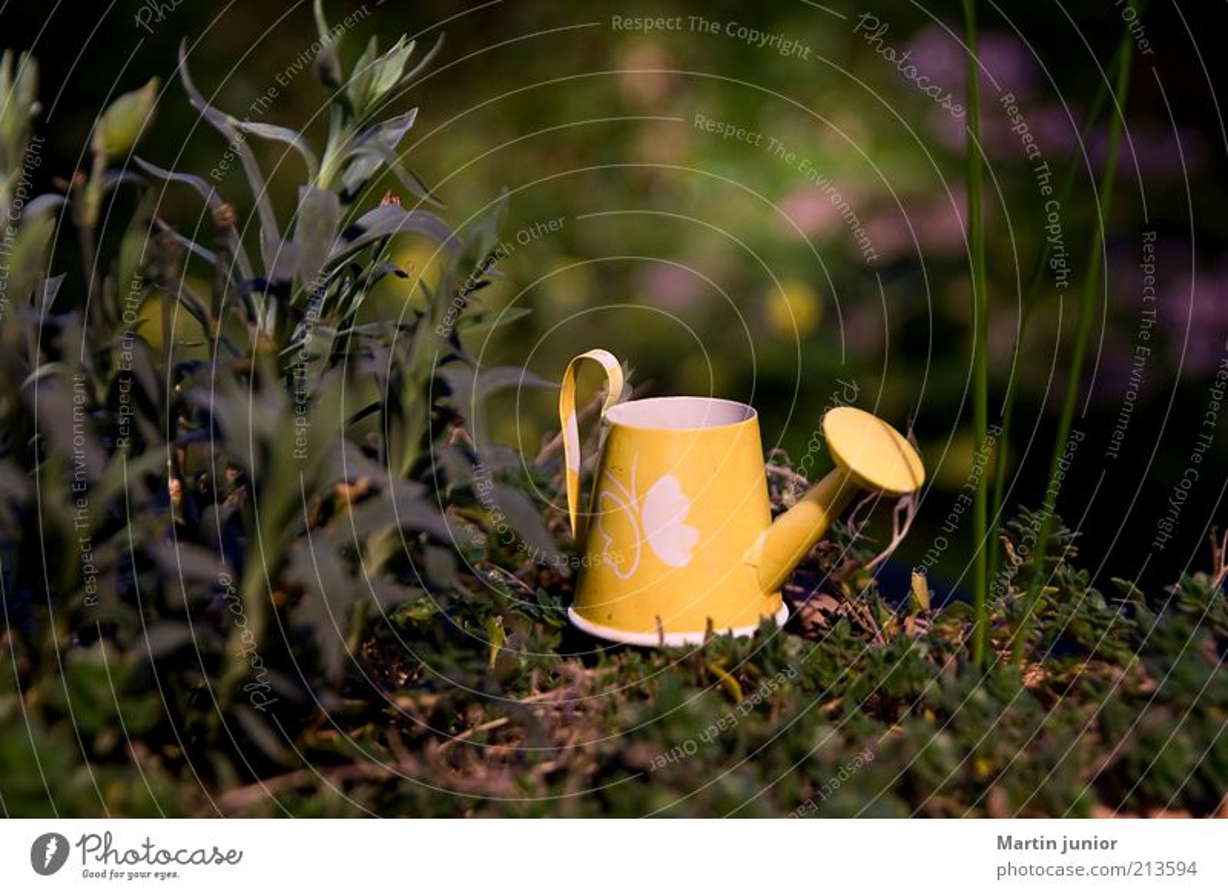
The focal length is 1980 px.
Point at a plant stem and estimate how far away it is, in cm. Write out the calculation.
Location: (1076, 354)
Opposite edges: (1021, 658), (1132, 3)
Span in pixels = √((1132 - 1021)² + (658 - 3)²) = 664 px
Physical span ≈ 17.5 cm
Distance from the camera = focal length × physical span / span in pixels = 1980 × 17.5 / 664 = 52.2 cm
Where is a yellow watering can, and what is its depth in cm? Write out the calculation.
Location: (703, 512)
Opposite edges: (577, 546), (915, 453)
Span in pixels = √((915 - 577)² + (546 - 453)²) = 351 px
Physical span ≈ 9.8 cm
Distance from the camera = focal length × physical span / span in pixels = 1980 × 9.8 / 351 = 55.3 cm
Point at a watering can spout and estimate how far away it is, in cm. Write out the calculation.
Location: (835, 490)
Opposite edges: (759, 582), (894, 429)
Span in pixels = √((894 - 759)² + (582 - 429)²) = 204 px
Physical span ≈ 5.7 cm
Distance from the camera = focal length × physical span / span in pixels = 1980 × 5.7 / 204 = 55.3 cm
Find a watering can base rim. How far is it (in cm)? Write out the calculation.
Location: (666, 636)
Opposite edges: (571, 622), (783, 625)
Span in pixels = √((783 - 571)² + (625 - 622)²) = 212 px
Physical span ≈ 5.9 cm
Distance from the camera = focal length × physical span / span in pixels = 1980 × 5.9 / 212 = 55.1 cm
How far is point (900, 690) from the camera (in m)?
0.52
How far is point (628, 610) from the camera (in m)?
0.55
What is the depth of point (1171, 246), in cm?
73.1
